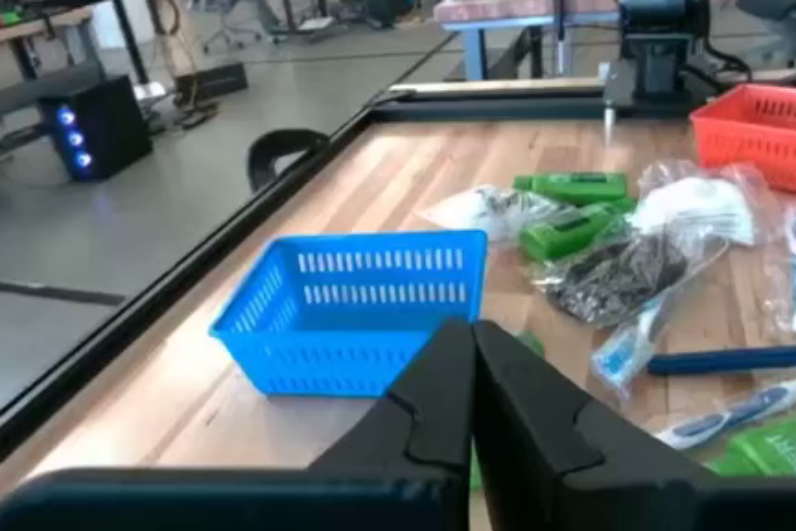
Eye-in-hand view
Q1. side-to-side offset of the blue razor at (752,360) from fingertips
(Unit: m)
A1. right by 0.179

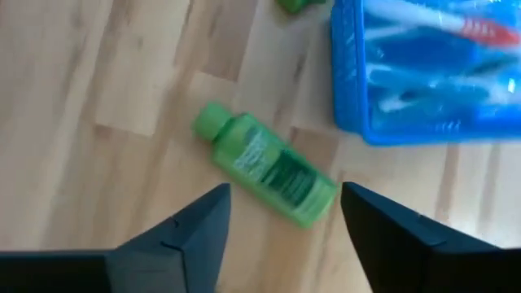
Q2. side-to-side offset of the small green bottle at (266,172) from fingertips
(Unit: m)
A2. left by 0.010

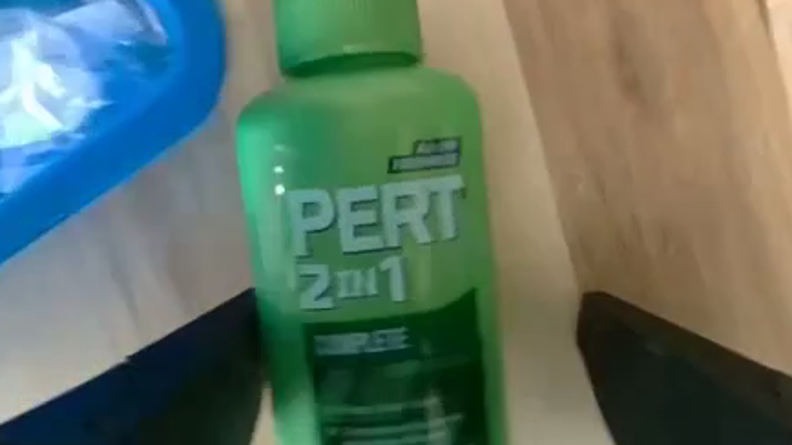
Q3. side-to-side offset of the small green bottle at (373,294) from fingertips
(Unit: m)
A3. left by 0.010

